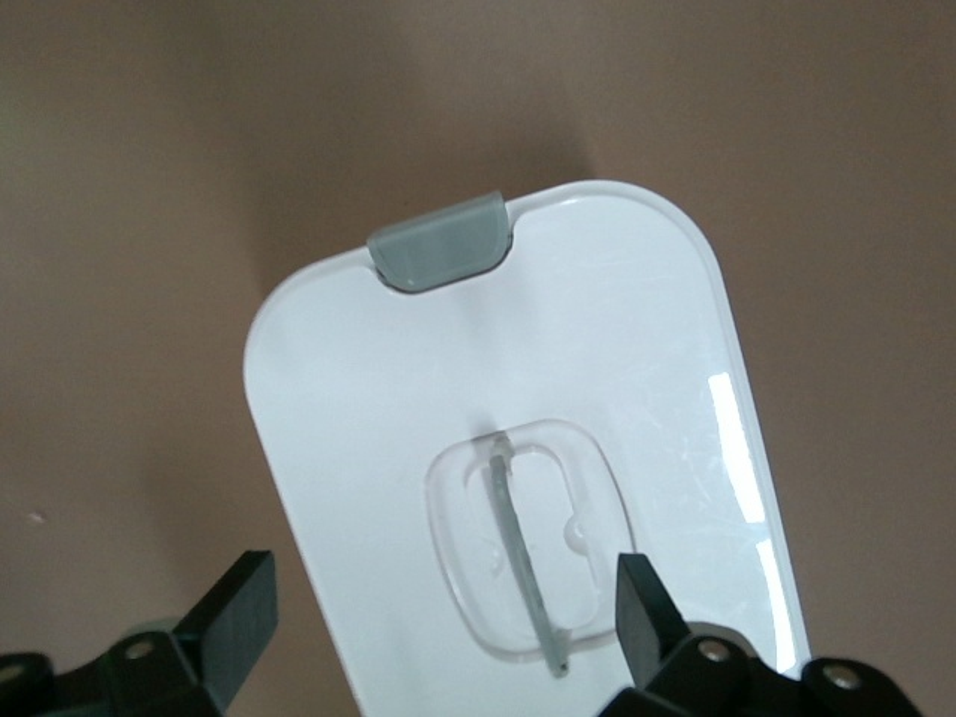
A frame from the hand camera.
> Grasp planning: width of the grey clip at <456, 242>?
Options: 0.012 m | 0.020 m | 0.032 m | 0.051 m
0.032 m
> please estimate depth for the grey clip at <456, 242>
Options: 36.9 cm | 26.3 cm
26.3 cm
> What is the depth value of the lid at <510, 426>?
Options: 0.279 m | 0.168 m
0.279 m
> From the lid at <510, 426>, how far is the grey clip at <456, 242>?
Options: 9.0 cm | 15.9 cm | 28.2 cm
9.0 cm
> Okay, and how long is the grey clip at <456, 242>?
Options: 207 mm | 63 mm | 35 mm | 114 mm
63 mm
